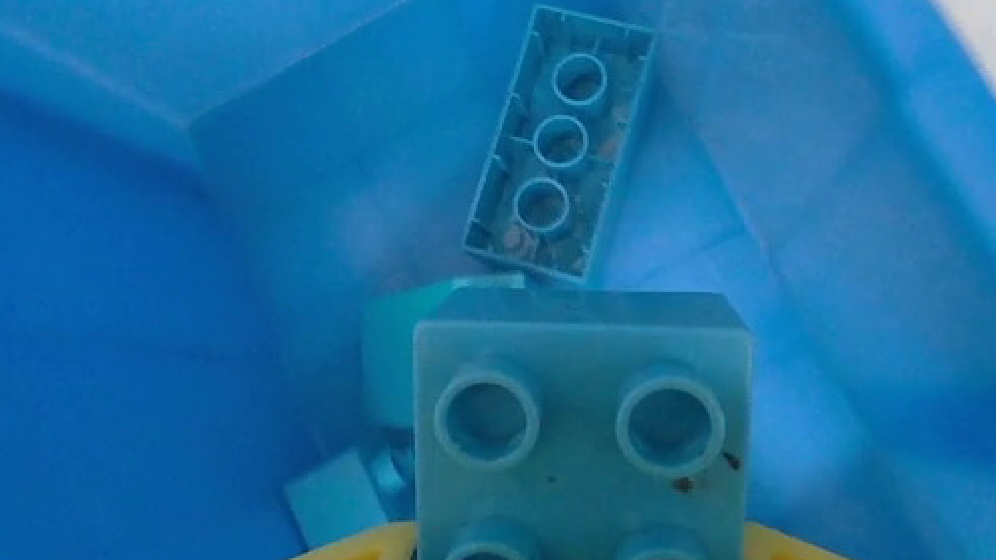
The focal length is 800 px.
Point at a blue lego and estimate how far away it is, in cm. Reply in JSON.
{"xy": [581, 424], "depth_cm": 7.3}
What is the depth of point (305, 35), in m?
0.212
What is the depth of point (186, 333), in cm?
17.5
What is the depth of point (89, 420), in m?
0.133
